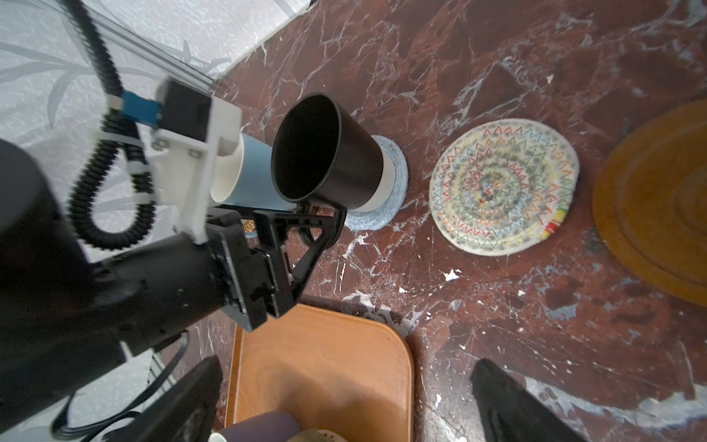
> How much distance separates the camera from the point at (584, 49) (centimetres)? Answer in JSON.
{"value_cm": 19.8}
> Between the point at (116, 23) and the point at (631, 158), what's the distance (centimetres)? Answer in JSON.
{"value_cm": 92.1}
> Judging from the image, how far is the point at (404, 389) from the point at (584, 49) (centimetres)? Answer in JSON.
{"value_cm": 29.3}
> The point at (361, 35) and the point at (116, 23): which of them is farther from the lens? Answer in JSON.
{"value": "point at (116, 23)"}
> What distance separates the point at (503, 239) from the camera (centimetres)? Answer in JSON.
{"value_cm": 20.4}
